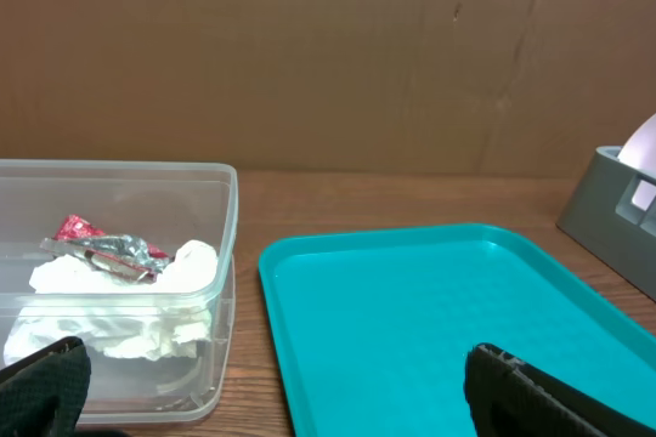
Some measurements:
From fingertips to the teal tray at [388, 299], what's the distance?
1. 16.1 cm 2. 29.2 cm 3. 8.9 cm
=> 2. 29.2 cm
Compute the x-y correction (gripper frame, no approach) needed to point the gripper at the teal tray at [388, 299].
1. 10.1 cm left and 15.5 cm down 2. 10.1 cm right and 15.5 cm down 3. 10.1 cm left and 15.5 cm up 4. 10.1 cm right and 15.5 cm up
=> 2. 10.1 cm right and 15.5 cm down
